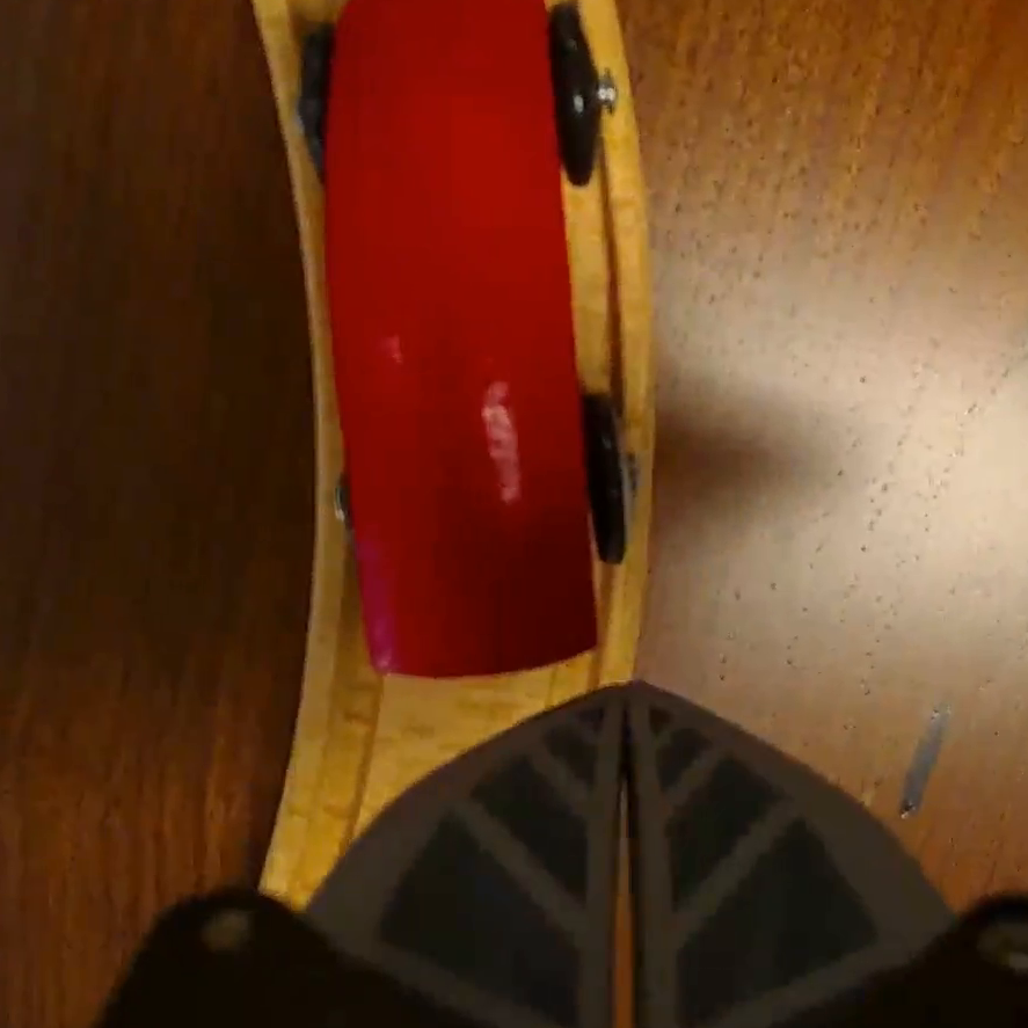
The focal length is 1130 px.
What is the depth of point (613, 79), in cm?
13.0
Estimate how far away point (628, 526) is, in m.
0.139
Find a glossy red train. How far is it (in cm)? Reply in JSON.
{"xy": [458, 315], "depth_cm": 11.0}
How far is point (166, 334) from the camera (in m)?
0.140
